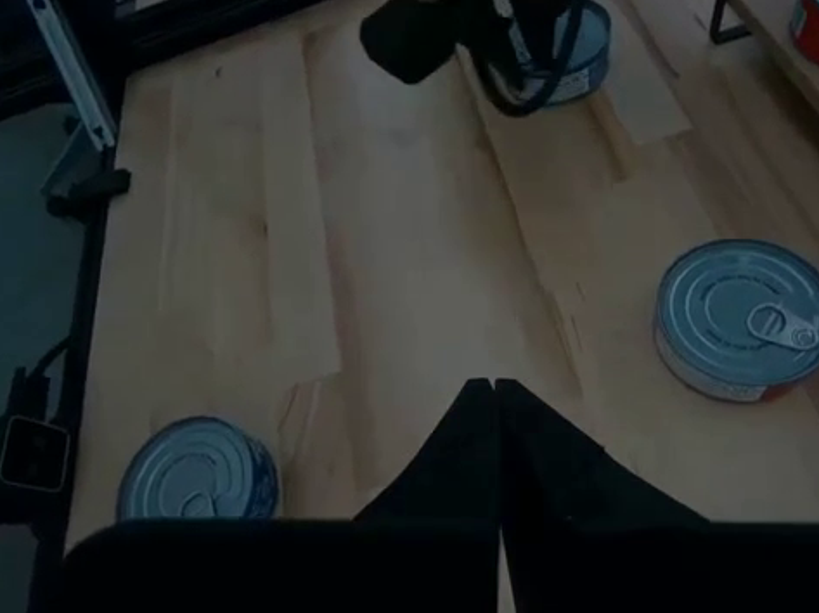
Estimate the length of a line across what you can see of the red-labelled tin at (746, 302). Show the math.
Physical span ≈ 8.8 cm
Opposite edges: (746, 239), (746, 402)
Span in the image = 402 - 239 = 163 px
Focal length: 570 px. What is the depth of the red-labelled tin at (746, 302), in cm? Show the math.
Distance from the camera = focal length * physical span / span in the image = 570 * 8.8 / 163 = 30.8 cm
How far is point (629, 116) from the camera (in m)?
0.407
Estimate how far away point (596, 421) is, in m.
0.311
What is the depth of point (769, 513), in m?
0.271
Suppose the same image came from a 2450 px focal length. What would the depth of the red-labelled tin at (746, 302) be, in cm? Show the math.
Distance from the camera = focal length * physical span / span in the image = 2450 * 8.8 / 163 = 132.3 cm
